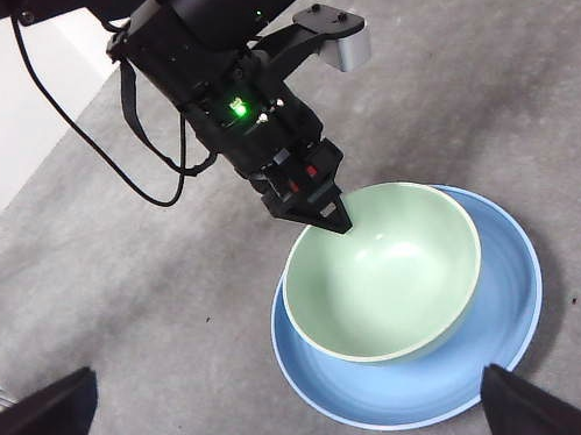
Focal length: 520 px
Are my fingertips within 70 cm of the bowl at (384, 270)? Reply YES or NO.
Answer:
YES
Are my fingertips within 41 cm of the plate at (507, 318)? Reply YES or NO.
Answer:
YES
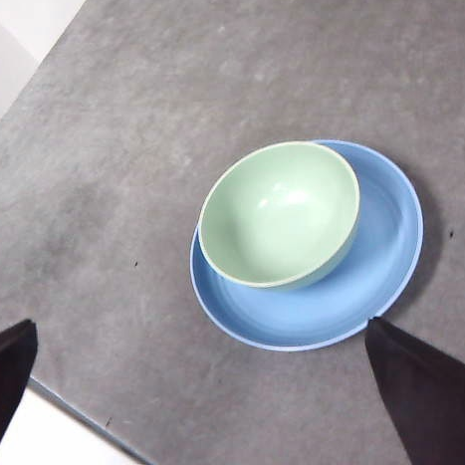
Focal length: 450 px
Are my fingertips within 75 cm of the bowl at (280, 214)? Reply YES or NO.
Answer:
YES
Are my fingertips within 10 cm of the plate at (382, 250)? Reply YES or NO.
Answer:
NO
